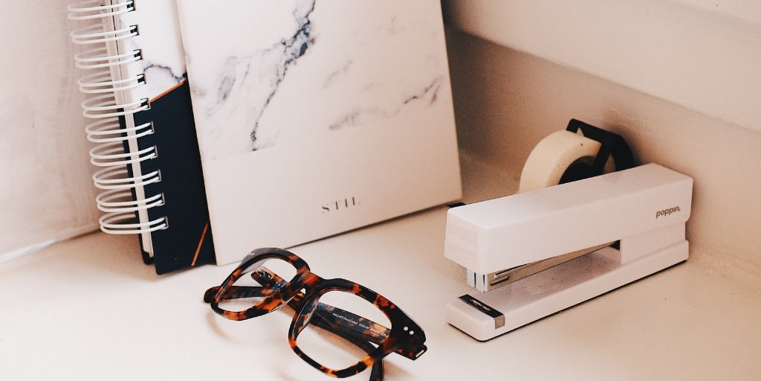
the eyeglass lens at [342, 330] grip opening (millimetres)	47
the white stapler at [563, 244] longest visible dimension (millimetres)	137
